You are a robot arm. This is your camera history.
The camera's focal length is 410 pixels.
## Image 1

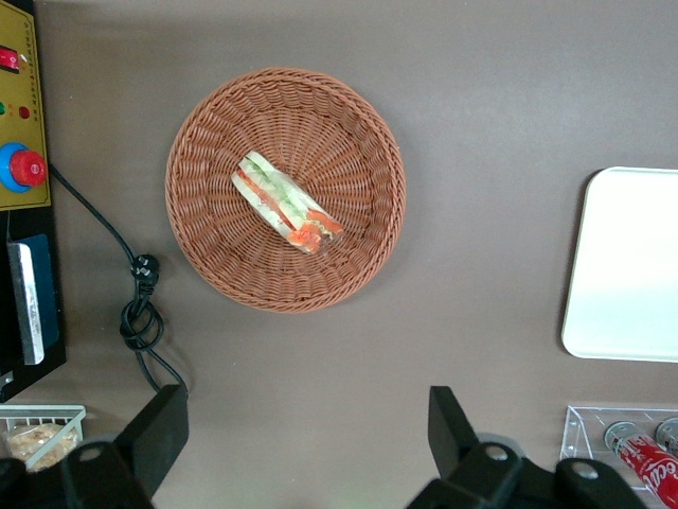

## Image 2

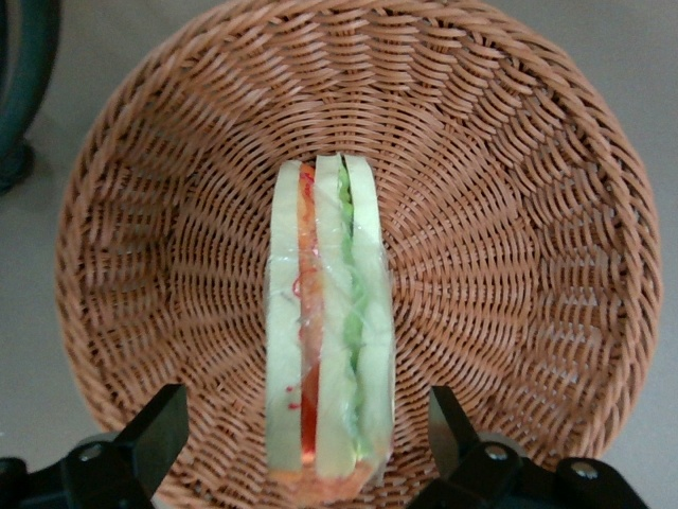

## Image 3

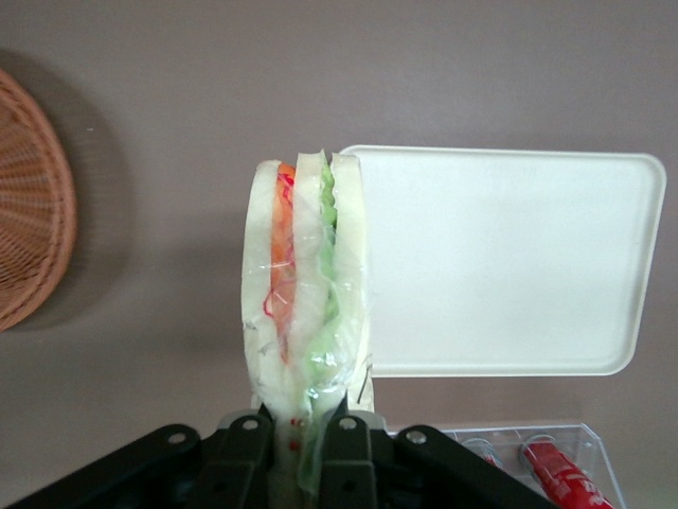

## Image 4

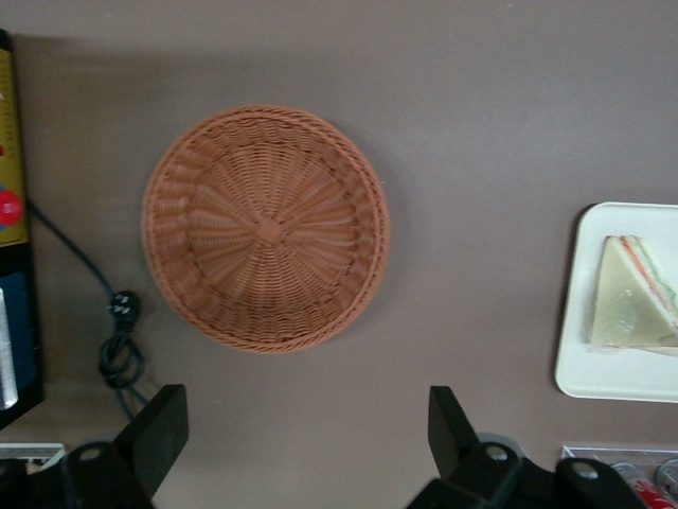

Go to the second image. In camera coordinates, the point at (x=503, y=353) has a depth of 235 mm.
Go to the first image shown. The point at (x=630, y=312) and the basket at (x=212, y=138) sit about 613 mm from each other.
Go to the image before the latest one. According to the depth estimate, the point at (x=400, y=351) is 494 mm from the camera.
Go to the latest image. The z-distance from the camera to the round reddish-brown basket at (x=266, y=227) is 522 mm.
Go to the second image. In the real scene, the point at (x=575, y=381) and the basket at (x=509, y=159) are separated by 120 mm, point to point.
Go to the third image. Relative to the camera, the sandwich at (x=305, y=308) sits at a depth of 129 mm.
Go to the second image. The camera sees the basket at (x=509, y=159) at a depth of 221 mm.
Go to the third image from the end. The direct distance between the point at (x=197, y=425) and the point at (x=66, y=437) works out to 111 mm.
